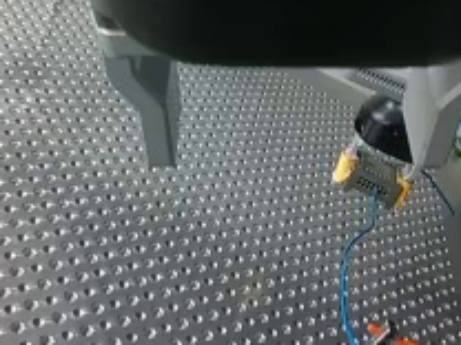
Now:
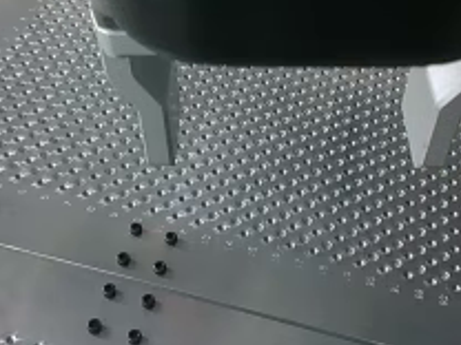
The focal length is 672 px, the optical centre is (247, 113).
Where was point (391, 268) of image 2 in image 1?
out of view
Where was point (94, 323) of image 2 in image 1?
out of view
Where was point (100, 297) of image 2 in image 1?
out of view
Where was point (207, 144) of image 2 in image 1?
out of view
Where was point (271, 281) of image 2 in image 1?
out of view
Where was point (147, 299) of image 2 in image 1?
out of view
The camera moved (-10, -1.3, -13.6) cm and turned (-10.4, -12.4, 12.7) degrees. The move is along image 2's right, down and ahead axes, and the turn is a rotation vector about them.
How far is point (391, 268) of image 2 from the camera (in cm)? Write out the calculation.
Same point in image 1: out of view, so can't triangulate
Estimated depth ≈ 56.3 cm
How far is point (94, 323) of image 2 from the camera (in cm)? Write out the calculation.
Same point in image 1: out of view, so can't triangulate
Estimated depth ≈ 49.0 cm
